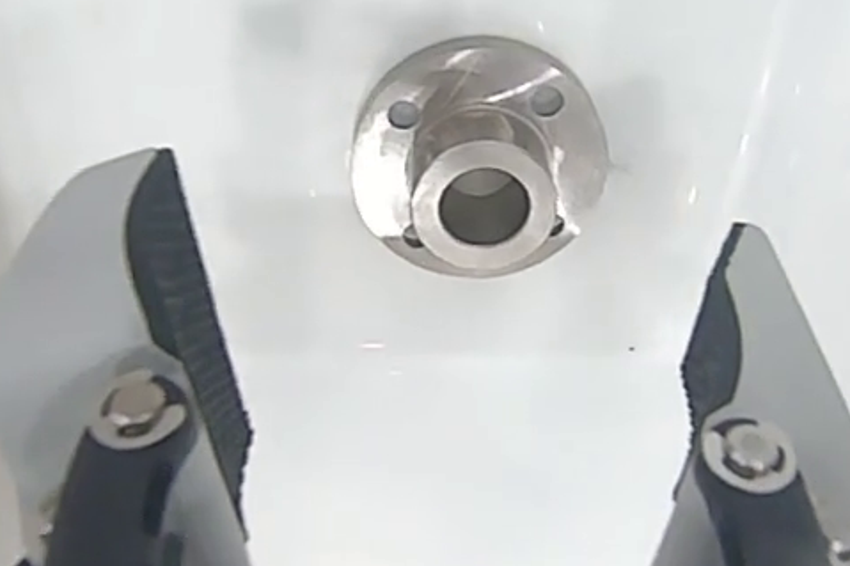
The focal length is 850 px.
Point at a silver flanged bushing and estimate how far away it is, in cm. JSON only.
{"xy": [478, 158], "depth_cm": 16.8}
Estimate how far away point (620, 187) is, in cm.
19.9
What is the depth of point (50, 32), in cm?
17.4
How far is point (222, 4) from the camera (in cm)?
17.2
